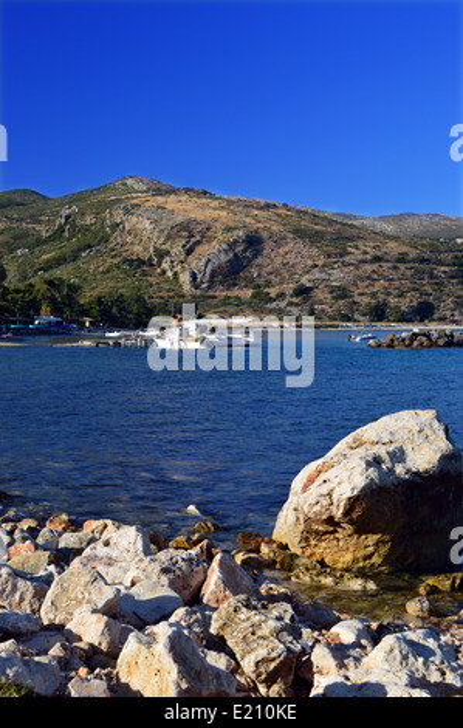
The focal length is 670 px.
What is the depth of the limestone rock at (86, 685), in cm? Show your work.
Edge pixels: (67, 686), (108, 686)
Physical size ≈ 34.7 cm
Size in the image = 108 - 67 = 41 px
Distance from the camera = focal length · physical size / size in the image = 670 · 34.7 / 41 = 567.0 cm
